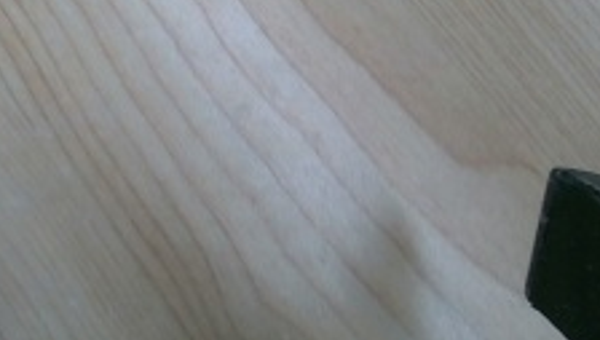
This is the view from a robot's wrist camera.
Give me the depth of the surface at (143,285). No need to be exact. Spell it out.
=> twelve centimetres
Compute the depth of the surface at (247,293) in camera coordinates. No need to be exact. Spell it out.
=> thirteen centimetres
Depth of the surface at (119,20) from the viewer? No need to be exact. Spell it out.
=> thirteen centimetres
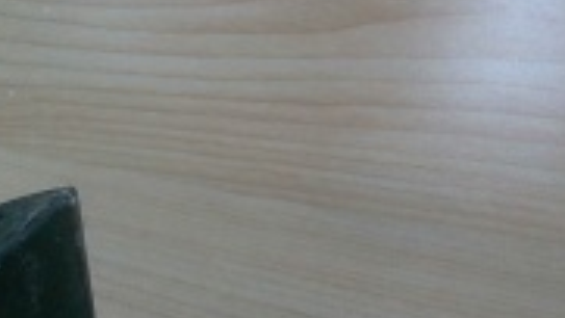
Give me the depth of the surface at (388,98). No need to be exact. Spell it out.
=> seventeen centimetres
Compute the depth of the surface at (254,213) in camera coordinates. No need to be exact. Spell it out.
=> fifteen centimetres
Depth of the surface at (160,263) from the viewer? No need to be exact. Spell it out.
=> fourteen centimetres
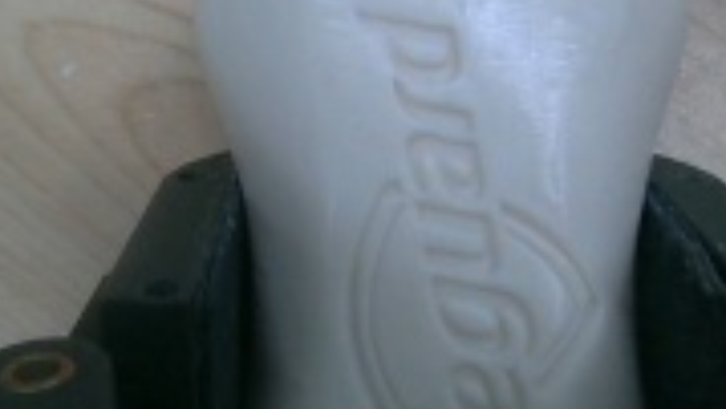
Give me the depth of the surface at (261,168). No need to be exact. Spell it out.
=> eight centimetres
Compute the depth of the surface at (160,107) in camera coordinates. No need to be exact. Spell it out.
=> eleven centimetres
Depth of the surface at (277,285) from the viewer? No need to be exact. Spell it out.
=> eight centimetres
